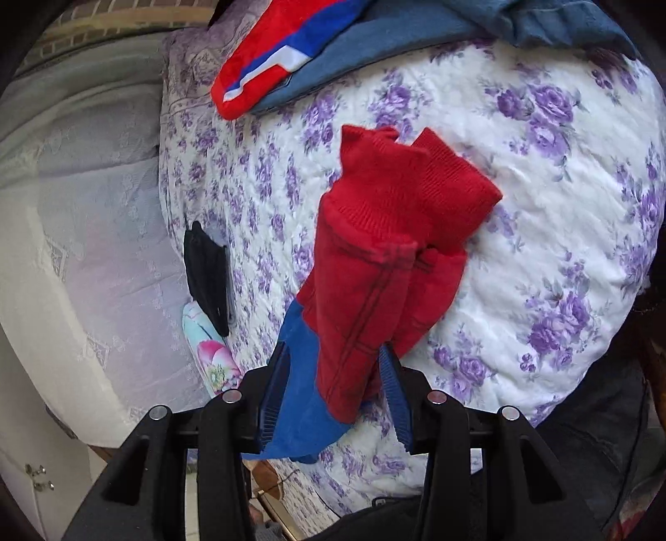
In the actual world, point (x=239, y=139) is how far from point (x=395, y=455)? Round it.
The distance is about 0.53 m.
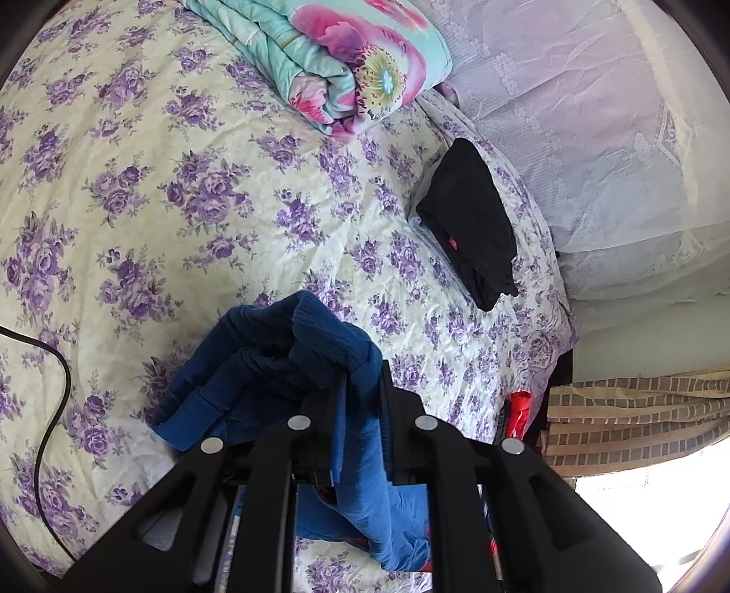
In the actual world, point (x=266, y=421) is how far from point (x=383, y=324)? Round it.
The distance is about 0.21 m.
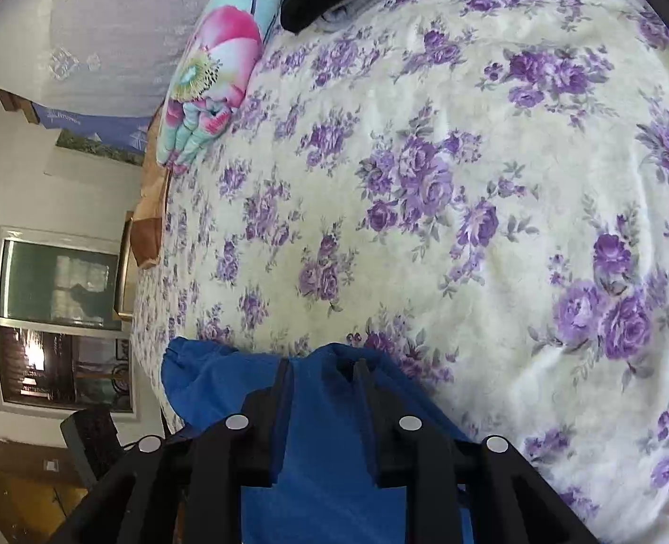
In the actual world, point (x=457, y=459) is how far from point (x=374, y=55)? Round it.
The distance is about 0.25 m.
